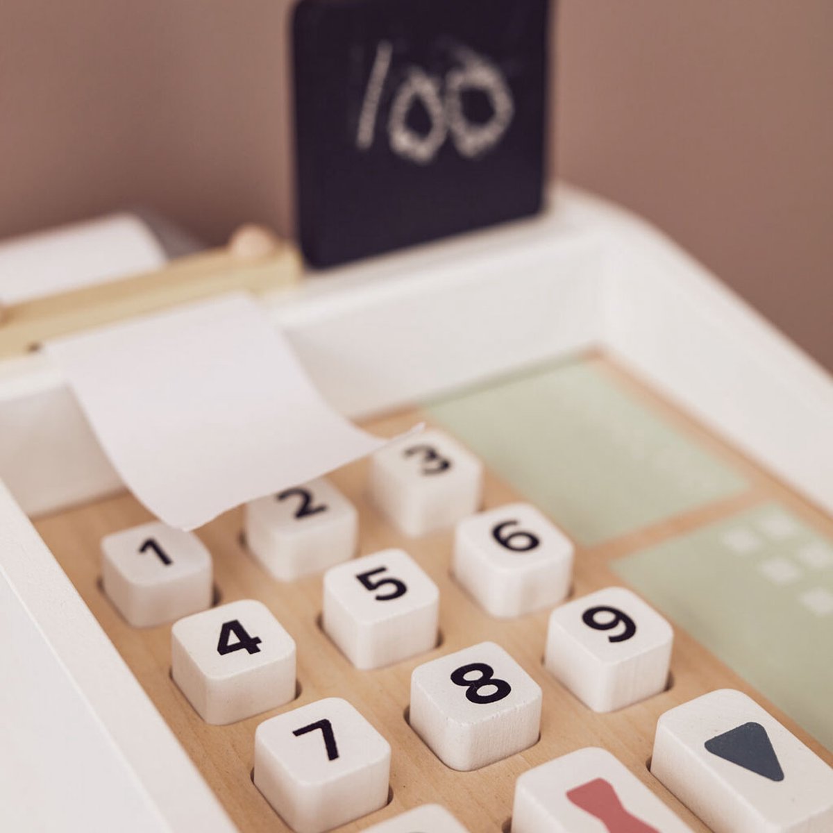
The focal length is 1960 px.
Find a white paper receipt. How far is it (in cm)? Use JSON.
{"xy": [205, 408], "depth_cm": 36.4}
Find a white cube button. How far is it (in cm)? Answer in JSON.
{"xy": [474, 705], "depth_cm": 30.6}
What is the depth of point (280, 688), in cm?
31.7
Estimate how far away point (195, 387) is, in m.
0.367
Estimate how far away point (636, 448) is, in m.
0.394
